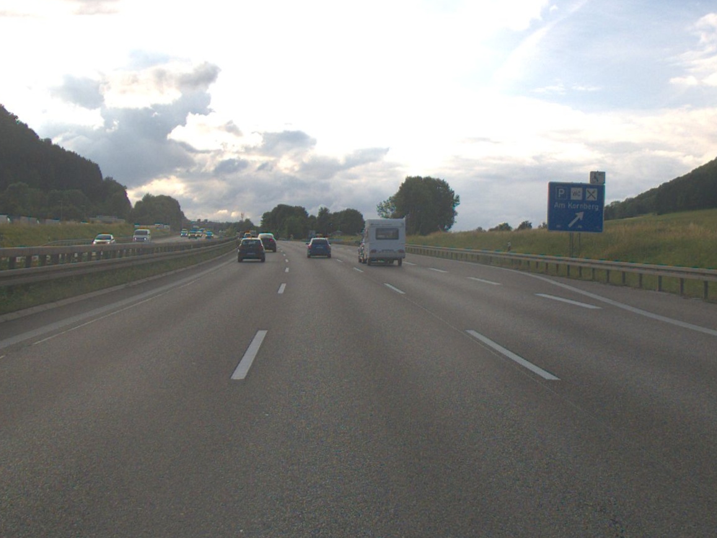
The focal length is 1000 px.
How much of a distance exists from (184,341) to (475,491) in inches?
373

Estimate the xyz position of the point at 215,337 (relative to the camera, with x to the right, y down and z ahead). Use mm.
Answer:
(-2263, 1030, 15924)

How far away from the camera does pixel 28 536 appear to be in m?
5.22

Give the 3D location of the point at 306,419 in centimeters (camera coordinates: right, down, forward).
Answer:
(-45, 124, 870)

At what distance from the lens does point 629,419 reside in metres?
8.58

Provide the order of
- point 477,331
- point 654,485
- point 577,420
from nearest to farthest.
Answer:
point 654,485
point 577,420
point 477,331

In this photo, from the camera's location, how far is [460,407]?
9296 mm

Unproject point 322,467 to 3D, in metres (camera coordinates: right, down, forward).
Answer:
(-0.24, 1.29, 6.84)

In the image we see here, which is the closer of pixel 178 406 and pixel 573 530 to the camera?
pixel 573 530

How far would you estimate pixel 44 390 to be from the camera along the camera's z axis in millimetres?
10282

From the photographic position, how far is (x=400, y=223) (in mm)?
54182

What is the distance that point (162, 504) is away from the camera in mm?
5865

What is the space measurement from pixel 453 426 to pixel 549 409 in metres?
1.25

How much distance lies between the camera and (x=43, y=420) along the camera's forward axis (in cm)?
858

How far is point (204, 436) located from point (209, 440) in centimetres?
16

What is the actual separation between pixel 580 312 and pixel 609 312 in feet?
1.97

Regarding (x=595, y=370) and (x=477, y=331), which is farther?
(x=477, y=331)

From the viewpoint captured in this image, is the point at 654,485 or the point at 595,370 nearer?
the point at 654,485

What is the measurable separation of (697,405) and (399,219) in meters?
45.1

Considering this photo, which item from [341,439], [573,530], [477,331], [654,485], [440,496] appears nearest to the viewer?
[573,530]

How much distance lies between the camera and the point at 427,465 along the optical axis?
6866mm

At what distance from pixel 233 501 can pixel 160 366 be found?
21.2 feet

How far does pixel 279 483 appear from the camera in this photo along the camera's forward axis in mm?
6418
